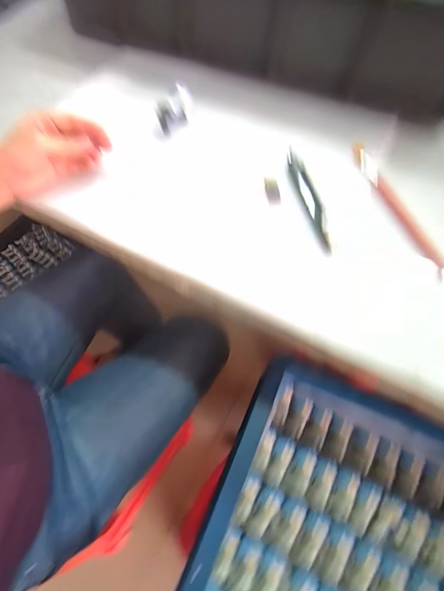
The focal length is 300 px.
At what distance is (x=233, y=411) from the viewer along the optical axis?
35.03 inches

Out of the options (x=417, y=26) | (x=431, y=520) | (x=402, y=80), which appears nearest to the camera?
(x=417, y=26)

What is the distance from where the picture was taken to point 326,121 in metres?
0.417

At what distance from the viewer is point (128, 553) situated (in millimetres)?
796

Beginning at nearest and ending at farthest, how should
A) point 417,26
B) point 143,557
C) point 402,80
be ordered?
point 417,26 → point 402,80 → point 143,557

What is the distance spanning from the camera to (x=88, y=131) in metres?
0.305

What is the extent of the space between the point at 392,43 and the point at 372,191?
15.5cm

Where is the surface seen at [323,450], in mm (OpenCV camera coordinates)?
(128, 212, 440)

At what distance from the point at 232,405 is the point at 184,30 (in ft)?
2.737

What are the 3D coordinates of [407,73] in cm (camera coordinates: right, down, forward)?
(19.6, -24.6, 37.6)

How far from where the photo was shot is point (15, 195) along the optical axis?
12.11 inches

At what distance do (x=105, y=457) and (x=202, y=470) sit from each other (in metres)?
0.608

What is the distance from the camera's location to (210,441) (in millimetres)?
928

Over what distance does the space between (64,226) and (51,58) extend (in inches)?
13.66

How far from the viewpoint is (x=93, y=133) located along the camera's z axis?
30.8cm

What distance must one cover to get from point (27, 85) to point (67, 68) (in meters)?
0.068

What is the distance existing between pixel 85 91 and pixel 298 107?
1.017ft

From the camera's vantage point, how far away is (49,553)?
12.79 inches

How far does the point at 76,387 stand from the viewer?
0.421 metres

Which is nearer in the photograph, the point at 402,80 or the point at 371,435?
the point at 402,80

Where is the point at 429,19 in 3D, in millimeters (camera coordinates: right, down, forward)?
(193, -266, 331)

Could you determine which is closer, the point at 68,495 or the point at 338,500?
the point at 68,495

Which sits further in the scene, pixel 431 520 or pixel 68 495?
pixel 431 520
